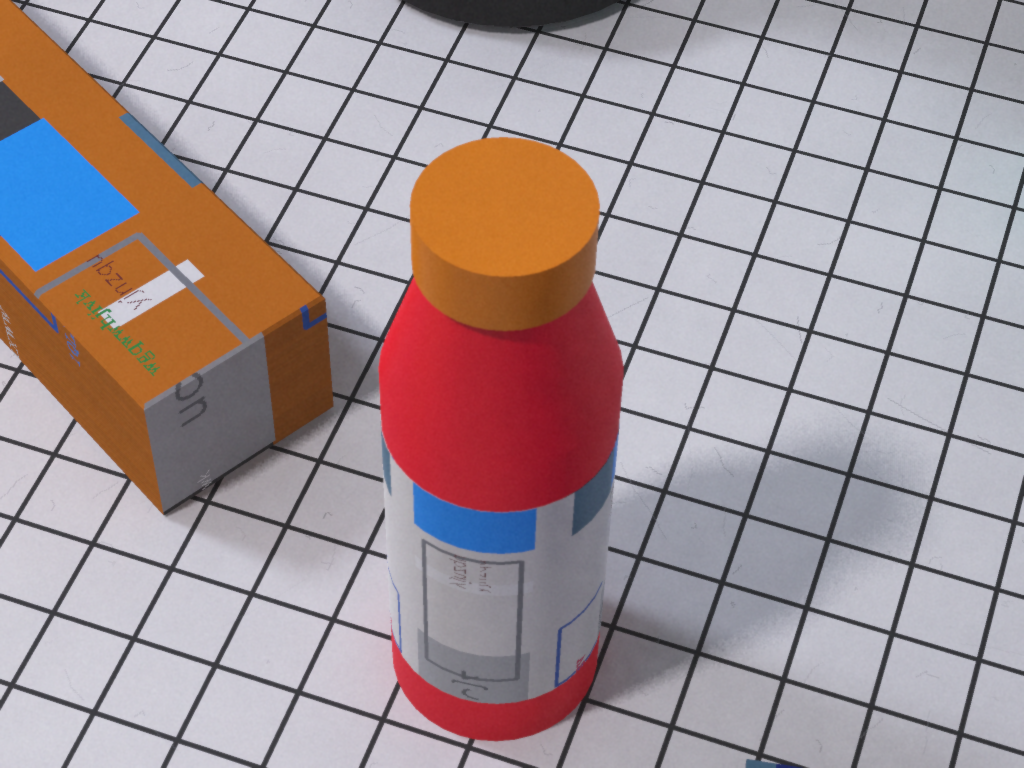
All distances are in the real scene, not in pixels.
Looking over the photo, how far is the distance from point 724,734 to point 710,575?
3.8 cm

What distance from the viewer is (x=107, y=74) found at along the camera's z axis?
1.810 ft

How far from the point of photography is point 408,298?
362 millimetres

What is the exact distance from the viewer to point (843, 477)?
18.81 inches

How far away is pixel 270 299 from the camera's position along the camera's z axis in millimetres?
456

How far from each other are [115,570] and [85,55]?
15.8cm

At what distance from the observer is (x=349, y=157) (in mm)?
535

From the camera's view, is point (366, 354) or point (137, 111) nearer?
point (366, 354)

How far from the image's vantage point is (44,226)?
1.534 ft

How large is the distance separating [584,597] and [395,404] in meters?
0.064

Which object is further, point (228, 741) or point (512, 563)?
point (228, 741)

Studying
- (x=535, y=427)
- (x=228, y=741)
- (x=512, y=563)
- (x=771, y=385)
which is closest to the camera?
(x=535, y=427)

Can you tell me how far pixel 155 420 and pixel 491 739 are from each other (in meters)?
0.094

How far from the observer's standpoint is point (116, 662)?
0.445 m

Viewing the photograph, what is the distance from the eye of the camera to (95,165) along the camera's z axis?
18.85 inches

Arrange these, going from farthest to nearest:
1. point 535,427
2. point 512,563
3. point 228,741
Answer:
point 228,741 → point 512,563 → point 535,427

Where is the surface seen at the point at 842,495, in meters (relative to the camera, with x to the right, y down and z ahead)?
(0.072, 0.024, 0.475)

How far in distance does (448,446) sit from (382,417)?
21mm

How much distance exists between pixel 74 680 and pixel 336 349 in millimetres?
100

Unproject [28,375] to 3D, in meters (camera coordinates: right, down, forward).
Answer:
(-0.109, -0.002, 0.491)

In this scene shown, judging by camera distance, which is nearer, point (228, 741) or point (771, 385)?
point (228, 741)

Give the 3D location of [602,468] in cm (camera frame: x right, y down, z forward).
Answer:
(1.6, 1.5, 38.0)

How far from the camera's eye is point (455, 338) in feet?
1.151
